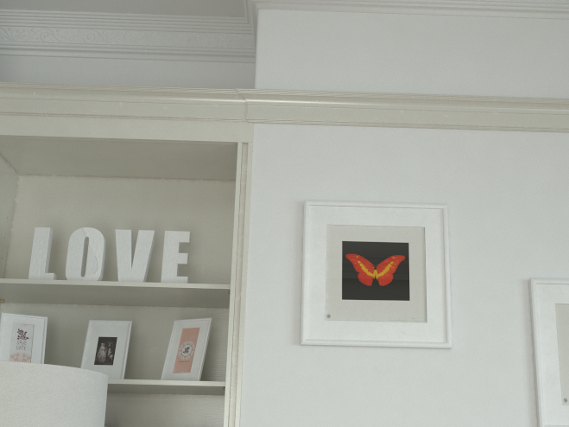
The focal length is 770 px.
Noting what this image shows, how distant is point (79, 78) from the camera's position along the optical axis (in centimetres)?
325

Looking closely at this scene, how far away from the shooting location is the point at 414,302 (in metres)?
2.51

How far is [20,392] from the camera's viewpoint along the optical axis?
1639 millimetres

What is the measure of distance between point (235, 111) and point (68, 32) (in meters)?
0.99

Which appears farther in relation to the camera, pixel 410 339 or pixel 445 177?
pixel 445 177

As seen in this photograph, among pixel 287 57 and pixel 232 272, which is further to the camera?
pixel 287 57

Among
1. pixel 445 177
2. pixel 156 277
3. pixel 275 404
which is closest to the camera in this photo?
pixel 275 404

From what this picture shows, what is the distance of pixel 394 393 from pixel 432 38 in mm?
1310

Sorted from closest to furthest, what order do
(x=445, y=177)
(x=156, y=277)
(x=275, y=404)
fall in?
(x=275, y=404) < (x=445, y=177) < (x=156, y=277)

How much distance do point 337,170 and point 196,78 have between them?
0.89 meters

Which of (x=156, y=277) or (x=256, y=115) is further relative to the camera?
(x=156, y=277)

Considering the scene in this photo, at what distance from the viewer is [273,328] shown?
2.51 metres

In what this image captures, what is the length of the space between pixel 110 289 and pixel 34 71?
114 centimetres

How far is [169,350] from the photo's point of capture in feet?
8.72

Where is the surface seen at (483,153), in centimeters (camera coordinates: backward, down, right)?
(-270, -21, 71)

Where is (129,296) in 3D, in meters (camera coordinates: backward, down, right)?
(-2.77, 0.30, -0.56)

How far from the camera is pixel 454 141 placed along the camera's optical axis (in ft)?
8.91

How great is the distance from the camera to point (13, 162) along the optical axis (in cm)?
298

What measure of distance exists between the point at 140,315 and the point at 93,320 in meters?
0.21

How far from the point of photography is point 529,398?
2.43 m

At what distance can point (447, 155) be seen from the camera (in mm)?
2701

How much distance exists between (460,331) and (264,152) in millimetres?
912

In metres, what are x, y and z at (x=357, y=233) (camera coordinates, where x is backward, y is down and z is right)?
(-2.59, 0.07, 0.25)
